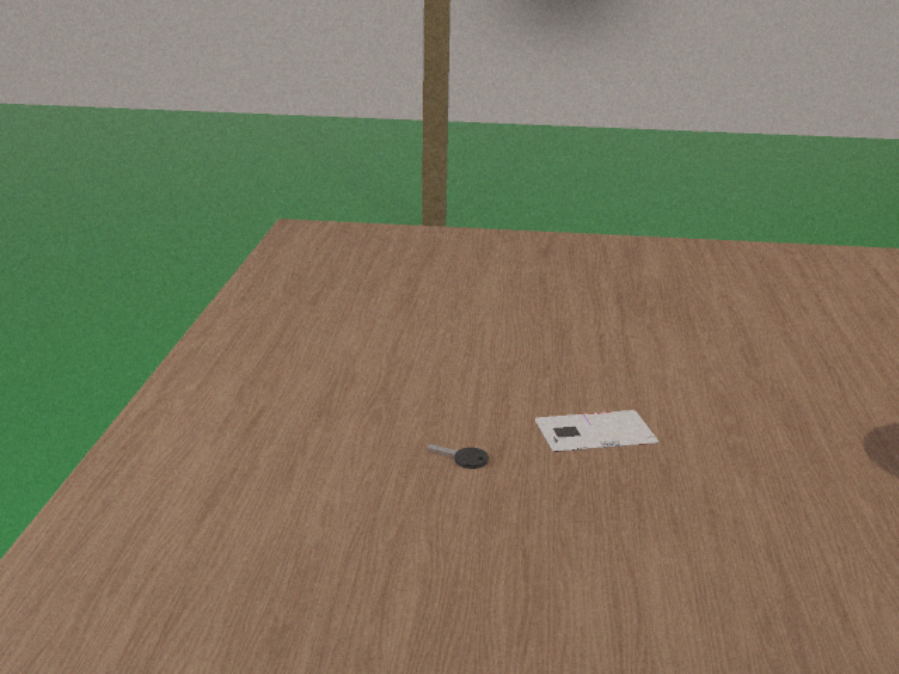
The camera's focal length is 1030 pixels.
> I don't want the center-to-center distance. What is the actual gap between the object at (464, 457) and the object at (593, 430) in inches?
2.0
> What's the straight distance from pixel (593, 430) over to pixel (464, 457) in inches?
4.5
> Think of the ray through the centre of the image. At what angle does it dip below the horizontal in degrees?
24
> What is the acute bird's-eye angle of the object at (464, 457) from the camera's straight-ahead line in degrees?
83
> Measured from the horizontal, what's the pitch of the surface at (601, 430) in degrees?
0
